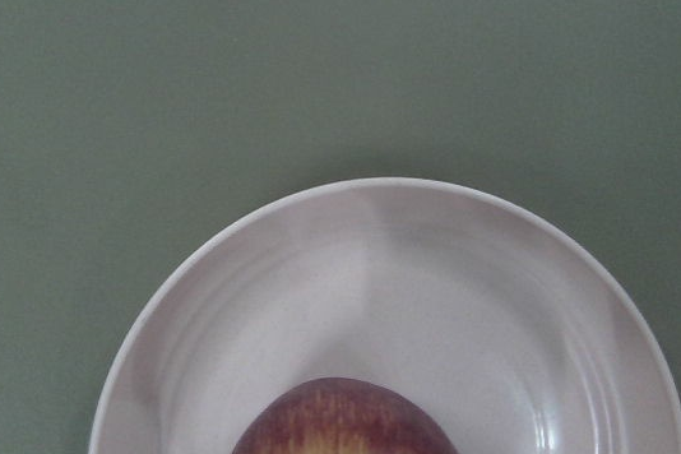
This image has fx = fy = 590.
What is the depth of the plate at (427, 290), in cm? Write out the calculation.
Physical size: about 17.7 cm
Opposite edges: (130, 330), (649, 330)
Size in the image = 649 - 130 = 519 px
Depth = focal length * physical size / size in the image = 590 * 17.7 / 519 = 20.1 cm
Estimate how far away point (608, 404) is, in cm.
21.5
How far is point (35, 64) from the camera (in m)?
0.23
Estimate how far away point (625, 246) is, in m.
0.23
